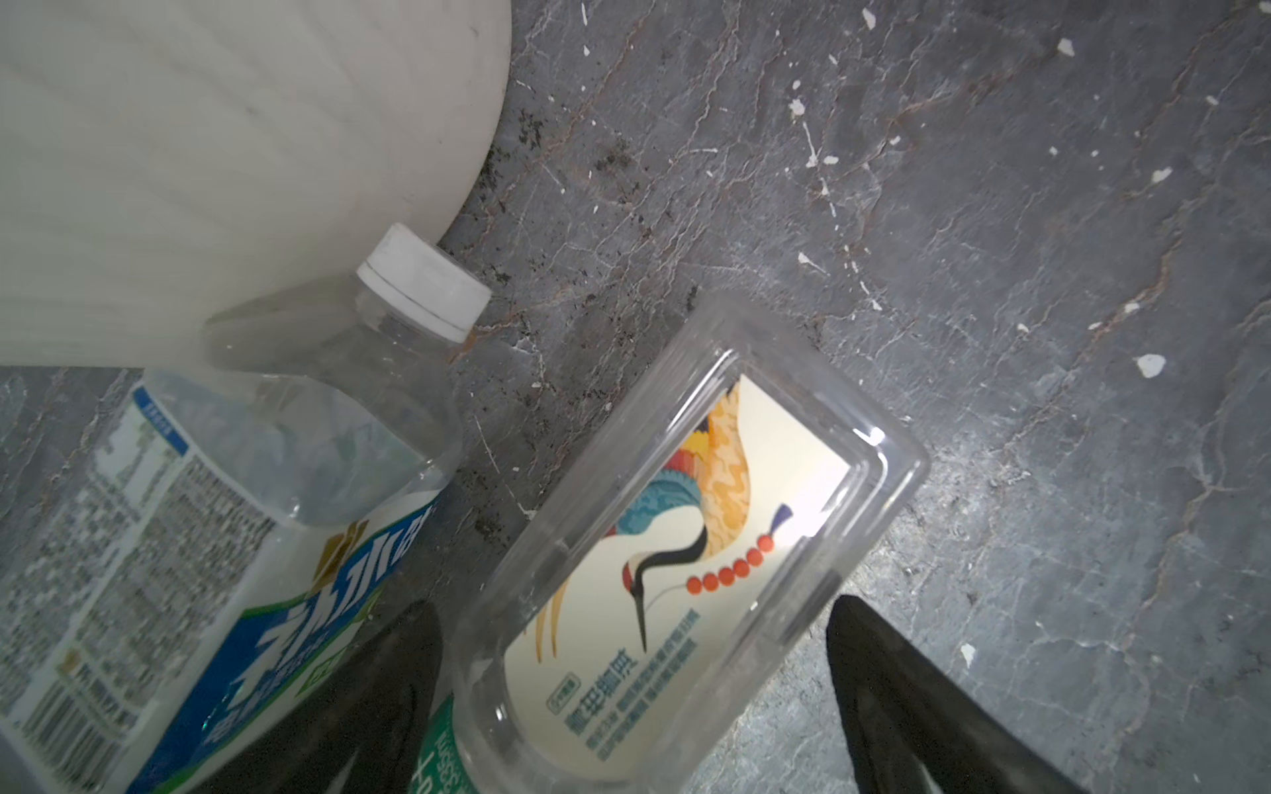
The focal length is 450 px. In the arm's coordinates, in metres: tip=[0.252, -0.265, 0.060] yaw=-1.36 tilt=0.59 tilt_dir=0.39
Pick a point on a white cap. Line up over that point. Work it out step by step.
White cap: pixel (421, 282)
Going straight down, the gripper lands at: (649, 563)
Gap right in the picture ~ -0.051 m
Gap up in the picture ~ 0.073 m
Picture right, in the arm's axes = (cos(yaw), sin(yaw)) = (cos(-1.36), sin(-1.36)) = (0.209, -0.978)
Picture up, in the arm's axes = (-sin(yaw), cos(yaw)) = (0.978, 0.209)
Move = gap right * picture right + gap up * picture up = -0.051 * (0.209, -0.978) + 0.073 * (0.978, 0.209) = (0.061, 0.065) m
New position = tip + move = (0.252, -0.265) + (0.061, 0.065) = (0.313, -0.200) m
Length of the move = sqrt(0.061**2 + 0.065**2) = 0.089 m
Lined up before the move (within 0.02 m)? 0.089 >= 0.02, so no
